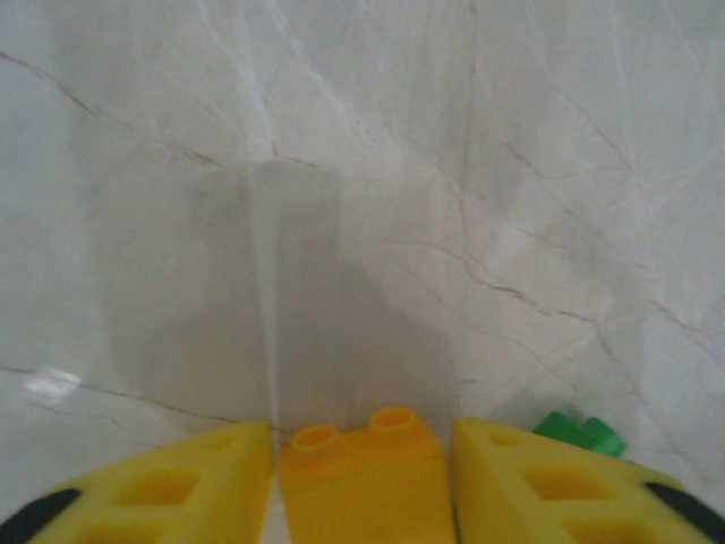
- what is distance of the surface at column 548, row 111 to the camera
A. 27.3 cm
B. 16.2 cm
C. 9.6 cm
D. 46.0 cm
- C
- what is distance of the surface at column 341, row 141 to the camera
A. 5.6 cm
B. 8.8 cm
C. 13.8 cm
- B
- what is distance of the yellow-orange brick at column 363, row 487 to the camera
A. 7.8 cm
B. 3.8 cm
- A
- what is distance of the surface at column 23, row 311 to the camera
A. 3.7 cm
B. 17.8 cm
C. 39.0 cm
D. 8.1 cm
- D
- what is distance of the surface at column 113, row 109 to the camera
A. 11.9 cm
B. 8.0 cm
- B
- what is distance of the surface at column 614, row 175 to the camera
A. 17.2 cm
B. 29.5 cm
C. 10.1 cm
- C
